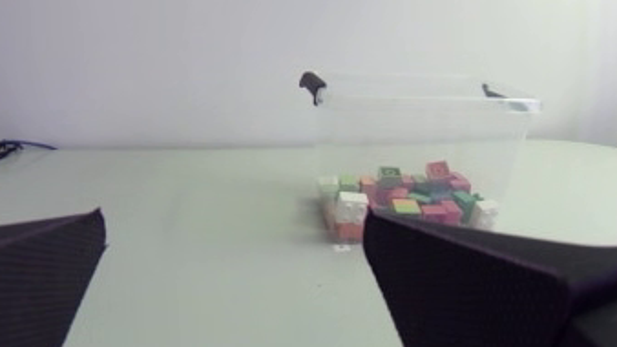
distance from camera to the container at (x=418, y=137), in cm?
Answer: Roughly 43.6 centimeters.
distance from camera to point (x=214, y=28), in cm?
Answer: Roughly 72.2 centimeters.
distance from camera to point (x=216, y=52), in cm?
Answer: Roughly 74.0 centimeters.
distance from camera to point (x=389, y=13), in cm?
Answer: Roughly 78.2 centimeters.
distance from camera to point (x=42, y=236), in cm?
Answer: Roughly 6.8 centimeters.
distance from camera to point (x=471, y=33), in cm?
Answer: Roughly 83.7 centimeters.
